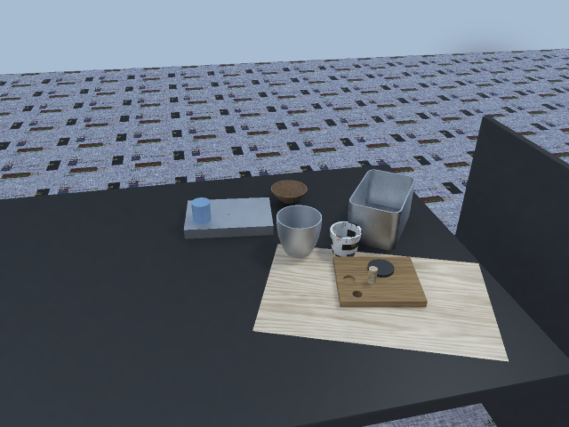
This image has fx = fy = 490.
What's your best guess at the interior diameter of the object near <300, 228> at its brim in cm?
About 8.7 centimeters.
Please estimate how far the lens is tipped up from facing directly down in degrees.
About 59 deg.
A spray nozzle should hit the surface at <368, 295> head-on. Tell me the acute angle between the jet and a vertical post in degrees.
About 0 deg.
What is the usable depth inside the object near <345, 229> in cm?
About 4.6 centimeters.
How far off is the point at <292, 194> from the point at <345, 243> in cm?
About 28.3 centimeters.
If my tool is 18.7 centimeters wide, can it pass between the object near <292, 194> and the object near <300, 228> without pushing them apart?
No.
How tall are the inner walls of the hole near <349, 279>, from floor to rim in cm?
About 0.6 centimeters.
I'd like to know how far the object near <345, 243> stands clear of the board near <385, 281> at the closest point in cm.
About 1.1 centimeters.
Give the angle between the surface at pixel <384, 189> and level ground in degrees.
About 90 deg.
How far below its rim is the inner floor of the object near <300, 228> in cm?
About 7.6 centimeters.
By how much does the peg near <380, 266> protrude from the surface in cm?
About 0.6 centimeters.
